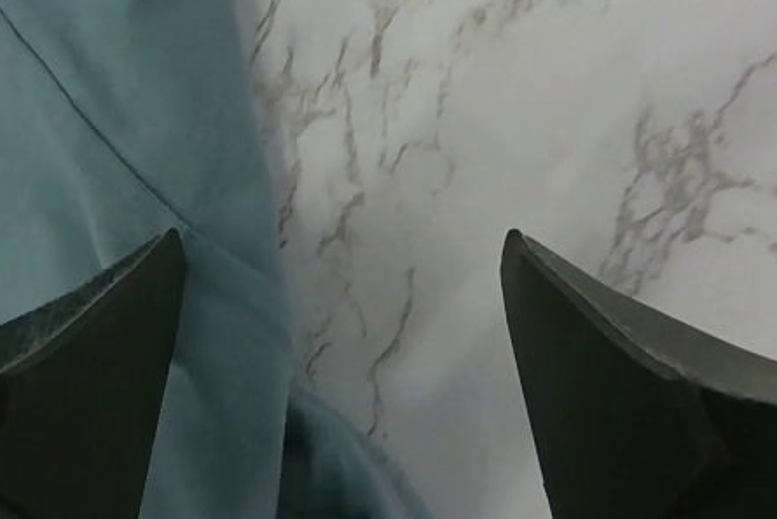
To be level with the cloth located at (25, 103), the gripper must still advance 3.4 centimetres.
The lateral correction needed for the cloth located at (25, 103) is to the left.
